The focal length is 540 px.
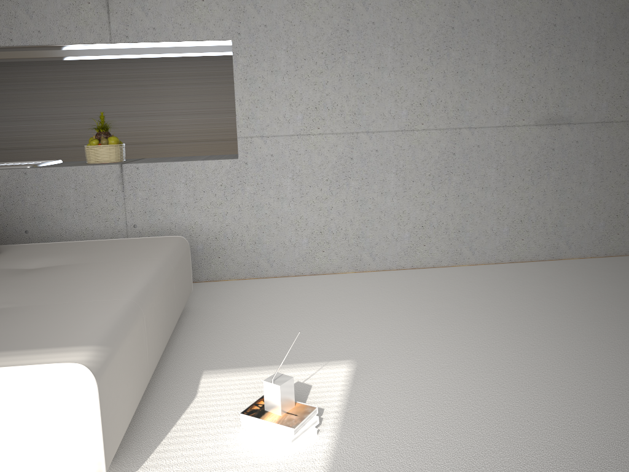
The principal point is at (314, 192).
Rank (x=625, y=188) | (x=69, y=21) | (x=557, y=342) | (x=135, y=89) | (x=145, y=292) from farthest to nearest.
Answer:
(x=135, y=89)
(x=625, y=188)
(x=69, y=21)
(x=557, y=342)
(x=145, y=292)

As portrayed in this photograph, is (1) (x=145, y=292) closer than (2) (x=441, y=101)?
Yes

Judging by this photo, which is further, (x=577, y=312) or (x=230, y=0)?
(x=230, y=0)

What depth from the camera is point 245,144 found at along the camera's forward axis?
14.6ft

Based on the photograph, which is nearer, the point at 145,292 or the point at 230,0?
the point at 145,292

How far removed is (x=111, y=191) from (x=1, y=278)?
5.21ft

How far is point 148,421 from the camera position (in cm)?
238

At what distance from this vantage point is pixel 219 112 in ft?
27.6

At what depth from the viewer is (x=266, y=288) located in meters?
4.28

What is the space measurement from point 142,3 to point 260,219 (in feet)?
6.37

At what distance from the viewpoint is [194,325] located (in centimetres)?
353

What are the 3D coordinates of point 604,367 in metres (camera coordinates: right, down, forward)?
(1.45, 0.87, 2.71)

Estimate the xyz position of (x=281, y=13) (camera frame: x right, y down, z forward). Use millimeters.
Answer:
(-268, -1431, 4349)

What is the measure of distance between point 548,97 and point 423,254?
1.70 m

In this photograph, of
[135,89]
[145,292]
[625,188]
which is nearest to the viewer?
[145,292]

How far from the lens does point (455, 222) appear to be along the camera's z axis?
4674 millimetres

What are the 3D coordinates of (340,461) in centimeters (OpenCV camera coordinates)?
(10, 101, 204)

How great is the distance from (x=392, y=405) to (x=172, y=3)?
11.1 ft

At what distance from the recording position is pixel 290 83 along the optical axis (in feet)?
14.5

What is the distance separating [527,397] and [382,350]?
823 millimetres

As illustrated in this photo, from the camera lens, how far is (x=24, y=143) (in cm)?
822

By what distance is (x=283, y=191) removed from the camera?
4.52 metres

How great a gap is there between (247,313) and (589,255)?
10.2ft
